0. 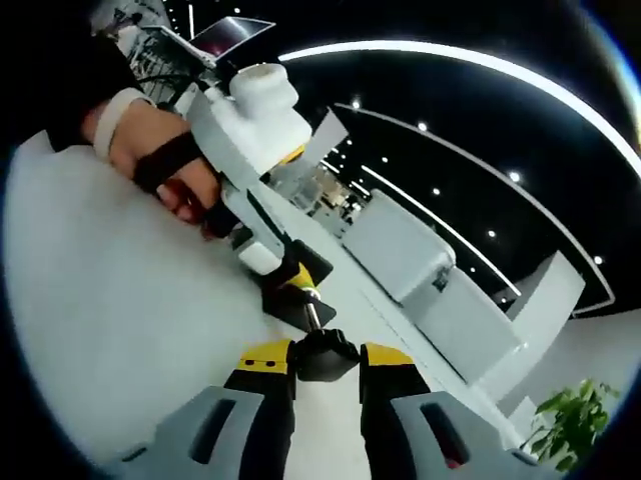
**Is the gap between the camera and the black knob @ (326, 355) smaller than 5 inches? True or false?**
True

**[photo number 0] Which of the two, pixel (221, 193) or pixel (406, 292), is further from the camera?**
Pixel (406, 292)

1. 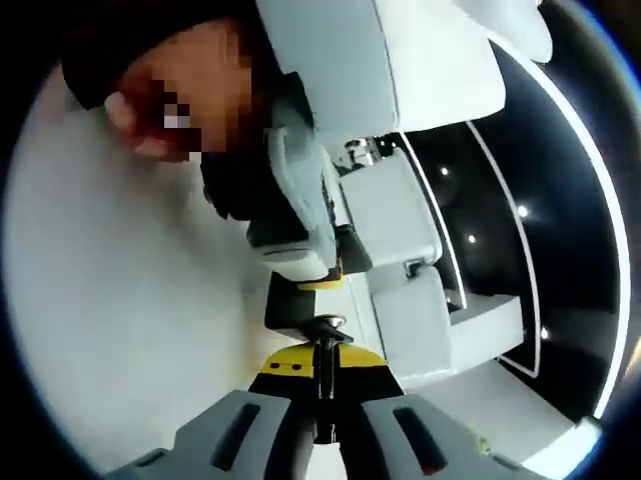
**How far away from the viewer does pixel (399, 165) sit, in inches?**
27.7 inches

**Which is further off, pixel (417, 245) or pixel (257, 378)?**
Pixel (417, 245)

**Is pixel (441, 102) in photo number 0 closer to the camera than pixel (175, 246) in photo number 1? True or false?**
False

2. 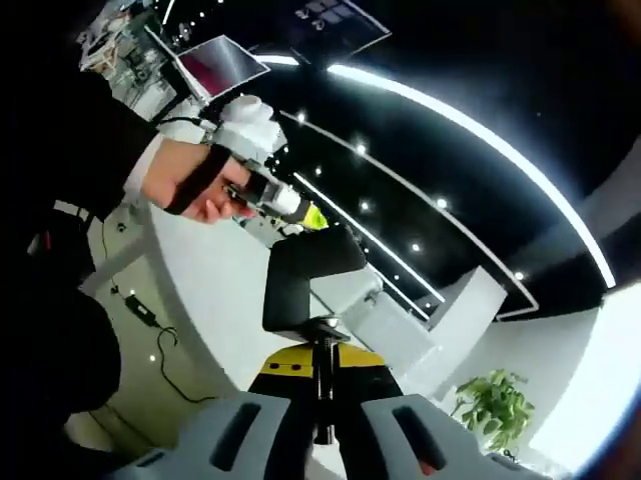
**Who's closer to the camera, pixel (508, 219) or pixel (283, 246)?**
Pixel (283, 246)

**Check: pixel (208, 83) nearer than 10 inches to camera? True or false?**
False

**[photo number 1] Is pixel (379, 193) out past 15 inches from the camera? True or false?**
True

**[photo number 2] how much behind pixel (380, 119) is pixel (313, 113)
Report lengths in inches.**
34.7 inches

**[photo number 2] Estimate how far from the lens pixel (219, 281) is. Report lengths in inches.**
9.2 inches

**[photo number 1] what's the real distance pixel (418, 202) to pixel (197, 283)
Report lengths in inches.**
27.6 inches

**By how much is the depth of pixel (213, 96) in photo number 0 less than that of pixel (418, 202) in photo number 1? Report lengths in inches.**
22.0 inches

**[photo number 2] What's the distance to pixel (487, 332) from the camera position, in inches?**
127.6 inches

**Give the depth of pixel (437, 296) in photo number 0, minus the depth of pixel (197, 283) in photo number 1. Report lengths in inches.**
22.2 inches

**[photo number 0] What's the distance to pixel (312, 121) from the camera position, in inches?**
66.6 inches

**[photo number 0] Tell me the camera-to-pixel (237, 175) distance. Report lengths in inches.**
4.7 inches

